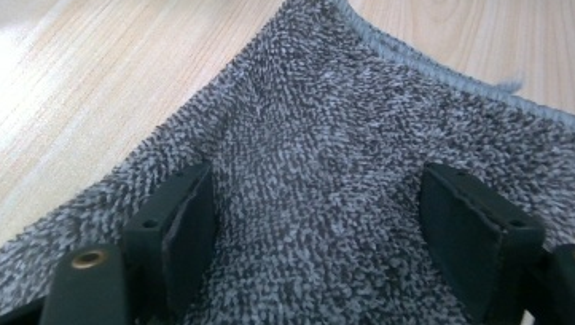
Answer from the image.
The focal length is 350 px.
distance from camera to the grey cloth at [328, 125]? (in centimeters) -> 12.0 cm
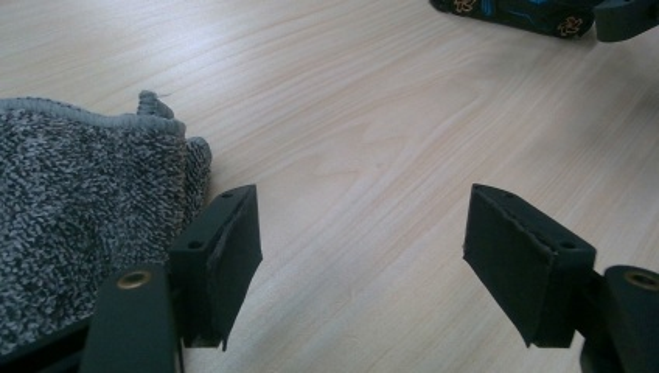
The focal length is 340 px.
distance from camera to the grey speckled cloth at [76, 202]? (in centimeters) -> 11.8 cm
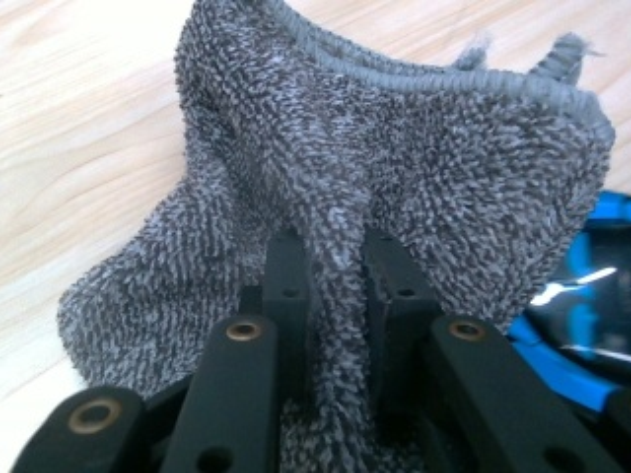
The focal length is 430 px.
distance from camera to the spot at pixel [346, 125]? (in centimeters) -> 11.9 cm
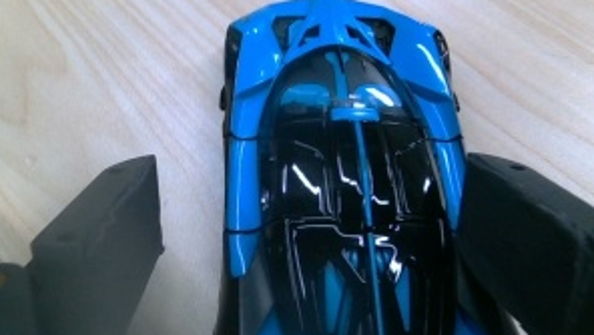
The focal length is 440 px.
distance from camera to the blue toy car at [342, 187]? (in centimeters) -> 9.7 cm
